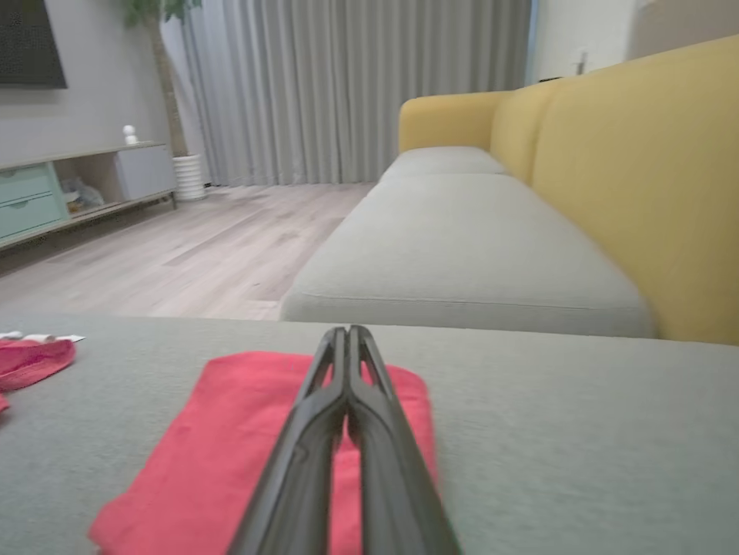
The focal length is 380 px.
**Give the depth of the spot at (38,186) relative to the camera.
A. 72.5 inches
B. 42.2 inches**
A

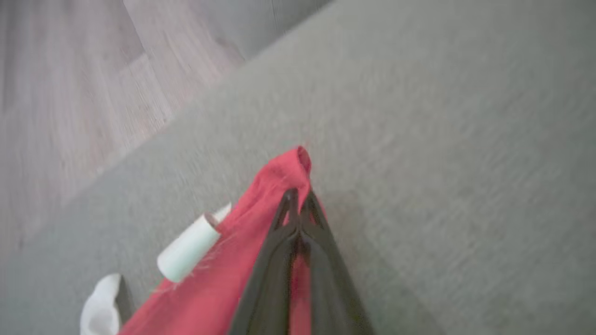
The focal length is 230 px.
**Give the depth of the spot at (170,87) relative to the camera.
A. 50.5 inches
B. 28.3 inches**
B

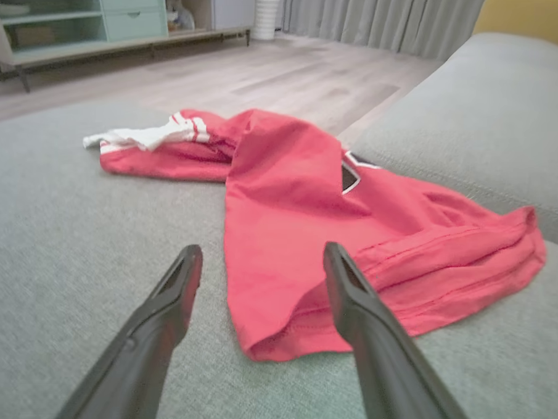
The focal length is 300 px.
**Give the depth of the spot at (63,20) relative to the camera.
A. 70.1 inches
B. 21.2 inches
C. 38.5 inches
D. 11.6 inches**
A

